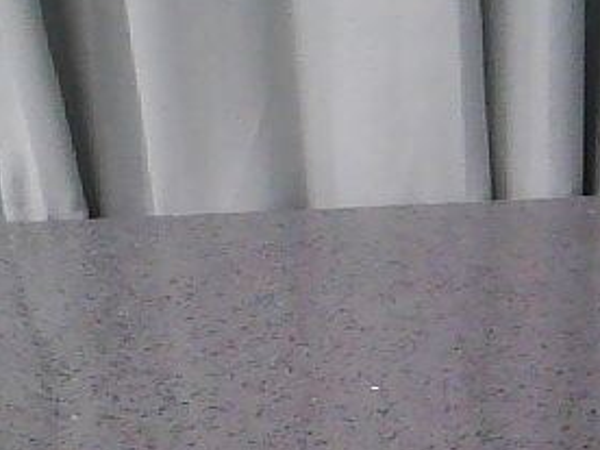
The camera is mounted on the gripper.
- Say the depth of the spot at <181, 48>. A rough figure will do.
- About 29 in
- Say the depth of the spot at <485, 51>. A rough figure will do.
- About 29 in
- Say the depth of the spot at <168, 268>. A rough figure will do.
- About 28 in
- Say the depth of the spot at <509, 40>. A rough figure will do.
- About 29 in
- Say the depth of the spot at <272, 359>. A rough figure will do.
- About 23 in
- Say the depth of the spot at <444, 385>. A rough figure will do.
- About 22 in
